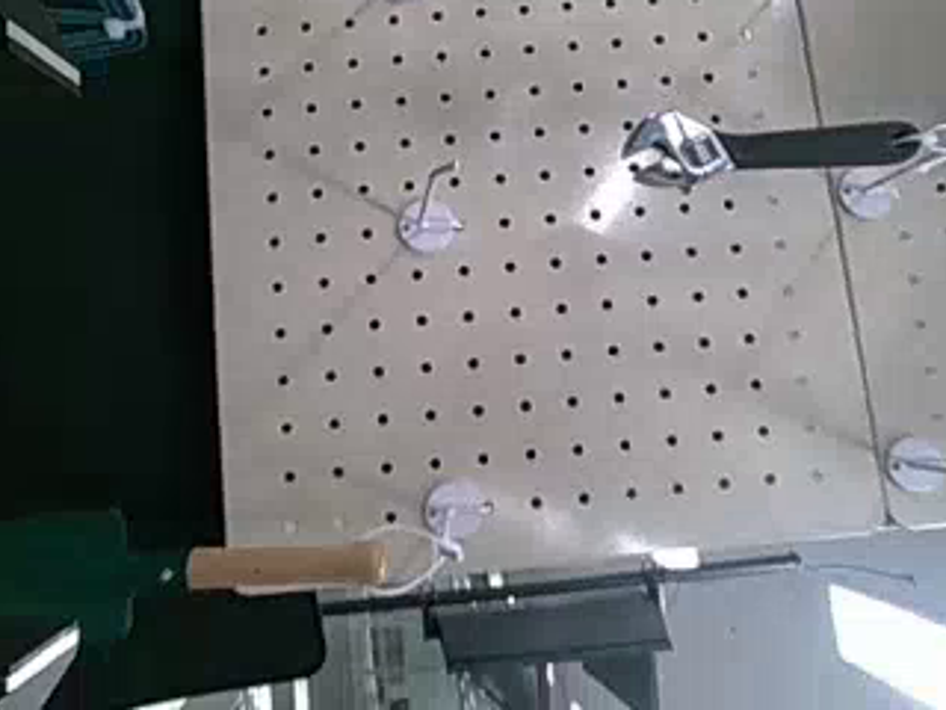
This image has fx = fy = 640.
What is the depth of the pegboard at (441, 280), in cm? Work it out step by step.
Actual size ≈ 39.1 cm
Edges: (217, 290), (838, 265)
Apparent size = √((838 - 217)² + (290 - 265)²) = 622 px
Depth = focal length × actual size / apparent size = 640 × 39.1 / 622 = 40.2 cm
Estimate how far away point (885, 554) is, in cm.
147.4
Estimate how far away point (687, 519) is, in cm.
38.2
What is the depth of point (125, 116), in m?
0.42
